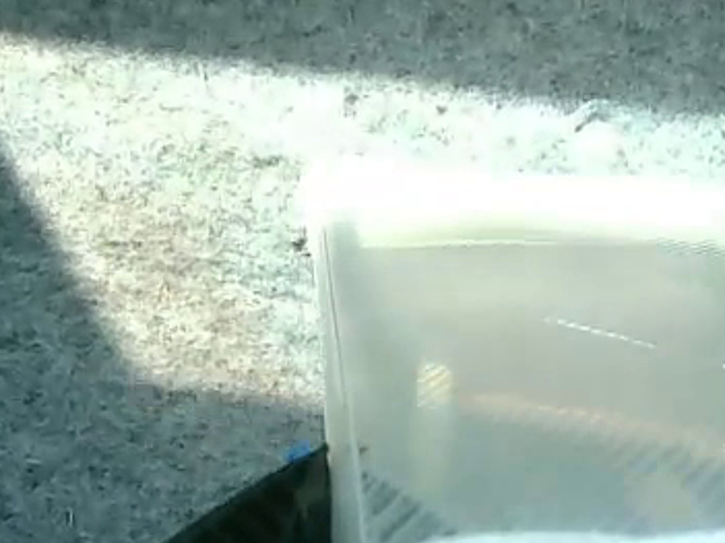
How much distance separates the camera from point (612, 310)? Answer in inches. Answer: 9.7 in.
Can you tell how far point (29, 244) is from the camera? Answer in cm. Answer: 28.8 cm.
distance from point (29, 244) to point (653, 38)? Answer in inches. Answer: 8.0 in.
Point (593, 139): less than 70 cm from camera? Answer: Yes.
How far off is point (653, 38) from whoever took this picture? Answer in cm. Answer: 30.0 cm.
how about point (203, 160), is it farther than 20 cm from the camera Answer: Yes.
